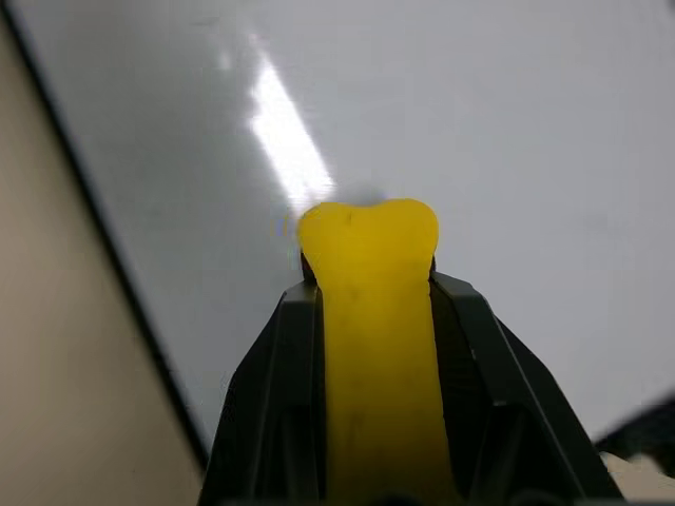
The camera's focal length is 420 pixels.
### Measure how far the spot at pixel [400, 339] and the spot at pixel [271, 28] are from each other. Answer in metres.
0.093 m

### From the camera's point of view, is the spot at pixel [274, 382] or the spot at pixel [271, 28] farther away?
the spot at pixel [271, 28]

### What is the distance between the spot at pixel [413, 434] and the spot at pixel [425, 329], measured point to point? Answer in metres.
0.020 m

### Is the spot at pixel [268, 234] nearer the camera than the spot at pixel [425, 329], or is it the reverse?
the spot at pixel [425, 329]

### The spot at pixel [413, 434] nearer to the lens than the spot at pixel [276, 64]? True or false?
true

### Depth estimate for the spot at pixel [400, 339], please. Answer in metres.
0.084 m

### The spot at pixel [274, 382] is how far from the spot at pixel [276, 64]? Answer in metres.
0.090 m

